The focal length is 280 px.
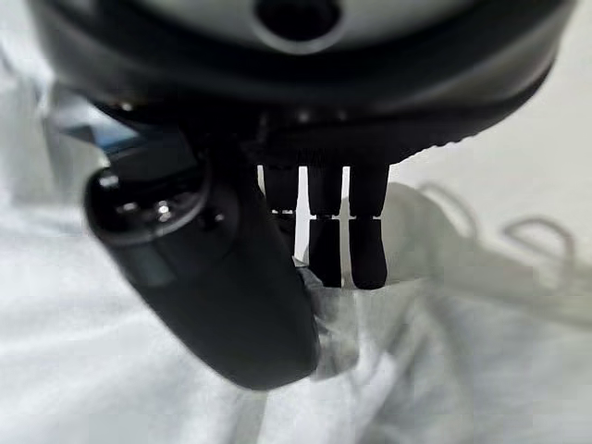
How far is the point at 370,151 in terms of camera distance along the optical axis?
0.248 ft

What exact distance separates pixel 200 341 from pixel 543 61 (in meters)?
0.153

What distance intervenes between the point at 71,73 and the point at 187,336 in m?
0.062

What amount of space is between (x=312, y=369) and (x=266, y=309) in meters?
0.035

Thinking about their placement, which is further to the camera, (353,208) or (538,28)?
(353,208)

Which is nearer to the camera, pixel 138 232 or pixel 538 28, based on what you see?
pixel 138 232

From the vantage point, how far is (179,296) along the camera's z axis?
6.4cm

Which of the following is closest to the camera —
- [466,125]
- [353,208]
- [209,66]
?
[209,66]

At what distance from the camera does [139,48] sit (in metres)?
0.046

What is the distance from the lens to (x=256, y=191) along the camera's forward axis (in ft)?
0.221

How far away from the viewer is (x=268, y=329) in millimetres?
76

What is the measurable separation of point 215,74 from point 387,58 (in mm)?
31

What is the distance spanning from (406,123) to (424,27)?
0.020 meters

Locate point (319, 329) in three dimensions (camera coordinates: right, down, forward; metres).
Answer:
(0.009, 0.036, 0.102)

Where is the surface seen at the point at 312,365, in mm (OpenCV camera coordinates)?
(6, 44, 92)

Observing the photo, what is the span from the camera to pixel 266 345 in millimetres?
78

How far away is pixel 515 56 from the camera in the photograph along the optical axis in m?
0.063

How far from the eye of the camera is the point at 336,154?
0.254 feet

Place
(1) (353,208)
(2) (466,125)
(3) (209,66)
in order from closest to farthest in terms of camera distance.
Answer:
(3) (209,66) < (2) (466,125) < (1) (353,208)

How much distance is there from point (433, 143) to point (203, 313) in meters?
0.075

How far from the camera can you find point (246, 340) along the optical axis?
0.075 metres

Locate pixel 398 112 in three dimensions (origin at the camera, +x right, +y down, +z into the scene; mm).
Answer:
(22, -26, 60)
